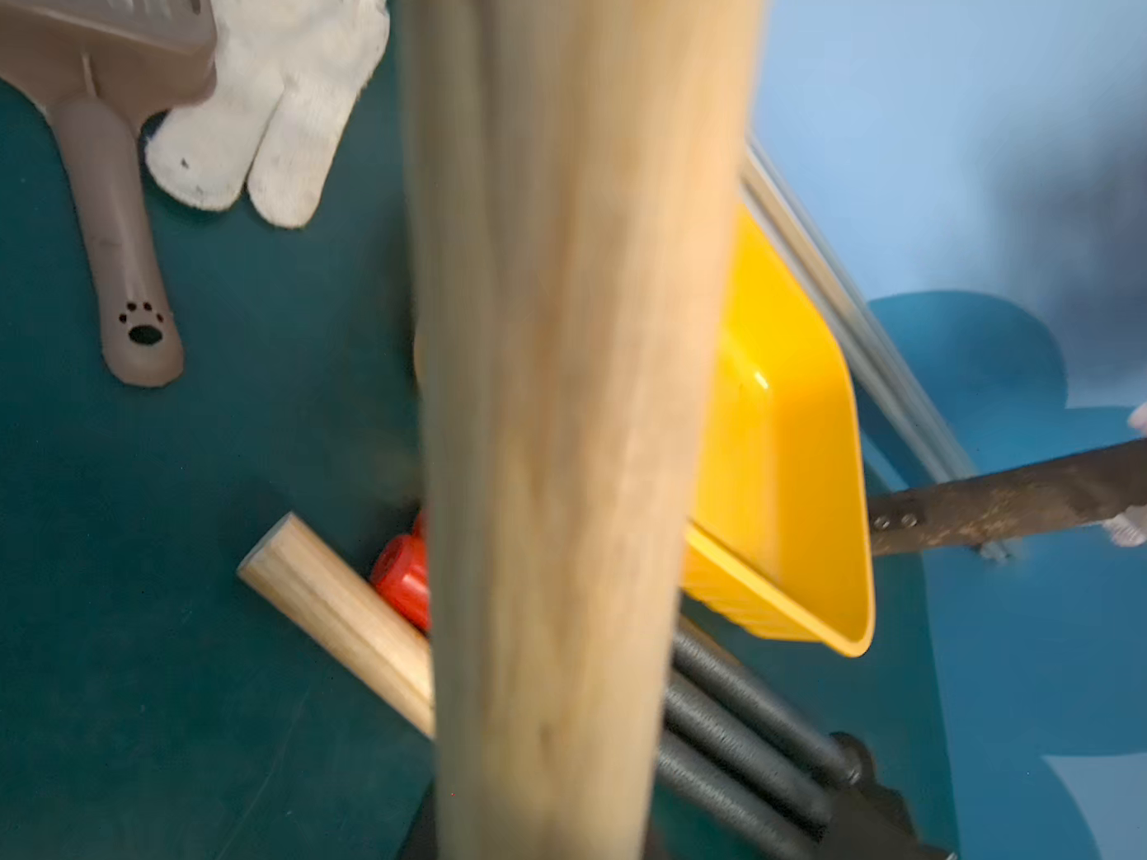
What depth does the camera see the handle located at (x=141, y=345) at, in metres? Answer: Roughly 0.17 m.
